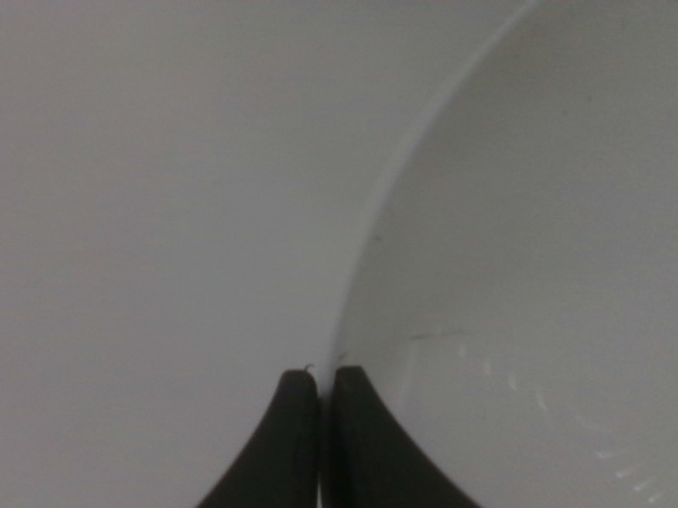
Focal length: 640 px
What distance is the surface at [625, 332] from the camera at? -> around 15.4 cm
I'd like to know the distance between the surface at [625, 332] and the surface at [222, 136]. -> around 16.7 cm
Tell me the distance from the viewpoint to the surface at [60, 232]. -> around 23.7 cm
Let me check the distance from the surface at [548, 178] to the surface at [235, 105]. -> around 15.0 cm
